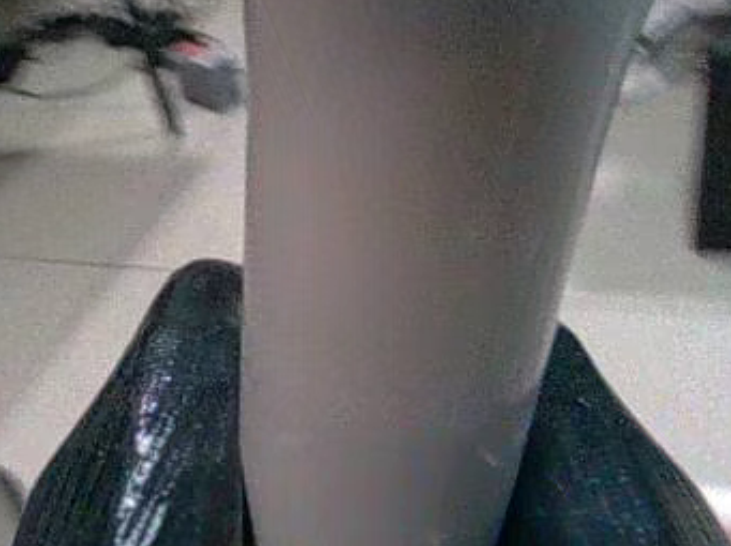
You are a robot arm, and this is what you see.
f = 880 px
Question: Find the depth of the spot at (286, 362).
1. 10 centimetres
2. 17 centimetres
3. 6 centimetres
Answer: 3.

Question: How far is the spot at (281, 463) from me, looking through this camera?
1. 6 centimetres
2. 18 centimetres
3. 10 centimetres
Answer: 1.

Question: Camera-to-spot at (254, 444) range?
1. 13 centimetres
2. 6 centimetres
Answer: 2.

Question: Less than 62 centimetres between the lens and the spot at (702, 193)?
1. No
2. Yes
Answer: 1.

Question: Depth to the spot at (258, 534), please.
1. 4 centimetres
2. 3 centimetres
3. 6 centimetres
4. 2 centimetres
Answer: 3.

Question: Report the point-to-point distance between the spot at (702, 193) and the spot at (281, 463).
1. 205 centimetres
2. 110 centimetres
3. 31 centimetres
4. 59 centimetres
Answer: 2.

